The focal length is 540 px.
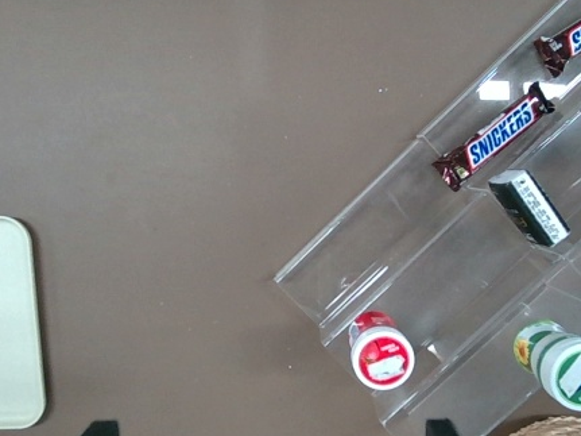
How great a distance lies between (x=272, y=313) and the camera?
0.628m

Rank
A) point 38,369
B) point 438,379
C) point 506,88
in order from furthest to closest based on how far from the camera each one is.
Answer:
point 38,369
point 506,88
point 438,379

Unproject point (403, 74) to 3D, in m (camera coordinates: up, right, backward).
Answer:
(0.161, 0.127, -0.605)

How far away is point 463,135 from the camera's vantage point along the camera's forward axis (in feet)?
1.964

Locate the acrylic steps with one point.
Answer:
(504, 231)

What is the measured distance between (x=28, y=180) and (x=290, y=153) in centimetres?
30.3

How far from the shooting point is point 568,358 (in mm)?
368

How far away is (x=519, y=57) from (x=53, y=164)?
539 millimetres

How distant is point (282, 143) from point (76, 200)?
0.813 ft

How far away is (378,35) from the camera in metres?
0.603

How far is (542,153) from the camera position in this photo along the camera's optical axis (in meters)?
0.587

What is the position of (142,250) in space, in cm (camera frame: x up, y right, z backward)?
(-3.8, -17.3, -63.1)

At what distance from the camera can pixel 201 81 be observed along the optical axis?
2.016 feet

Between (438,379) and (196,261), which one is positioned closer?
(438,379)

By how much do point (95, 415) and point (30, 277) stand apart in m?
0.181

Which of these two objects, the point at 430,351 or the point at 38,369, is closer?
the point at 430,351

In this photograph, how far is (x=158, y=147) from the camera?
0.622 metres

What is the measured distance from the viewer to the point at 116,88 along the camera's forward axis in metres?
0.620
